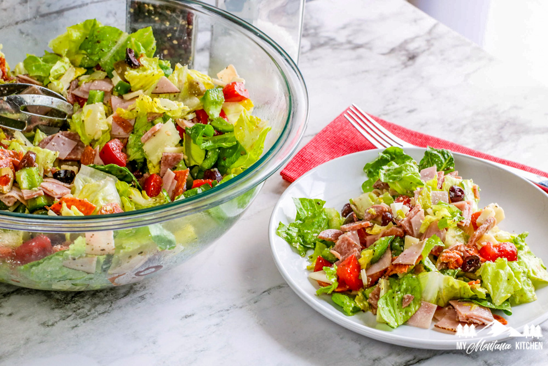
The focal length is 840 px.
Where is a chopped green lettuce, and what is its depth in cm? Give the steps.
Position in the image: (445, 288)
Edge pixels: (421, 284), (485, 295)
Size in the image = √((485 − 421)² + (295 − 284)²) = 65 px
Real size ≈ 5.3 cm
Depth = focal length × real size ÷ size in the image = 840 × 5.3 ÷ 65 = 68.5 cm
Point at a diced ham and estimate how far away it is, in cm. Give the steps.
Position in the image: (472, 312)
Edge pixels: (449, 303), (494, 320)
Size in the image = √((494 − 449)² + (320 − 303)²) = 48 px
Real size ≈ 3.8 cm
Depth = focal length × real size ÷ size in the image = 840 × 3.8 ÷ 48 = 66.5 cm
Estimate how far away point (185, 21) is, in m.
0.873
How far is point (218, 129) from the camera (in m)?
0.794
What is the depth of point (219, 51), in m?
0.872
